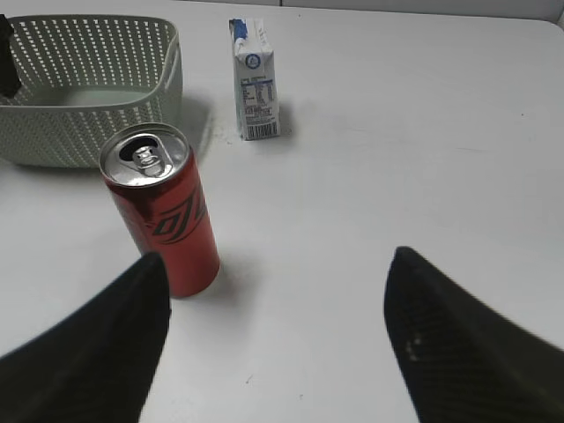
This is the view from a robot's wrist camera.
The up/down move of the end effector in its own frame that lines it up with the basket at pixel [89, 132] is 1.4 inches down.
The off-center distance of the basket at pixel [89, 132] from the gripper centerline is 6.5 inches to the left.
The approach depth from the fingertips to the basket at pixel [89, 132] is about 11.1 inches.
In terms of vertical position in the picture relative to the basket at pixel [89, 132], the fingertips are further down.
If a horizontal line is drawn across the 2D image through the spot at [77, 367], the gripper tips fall above it.
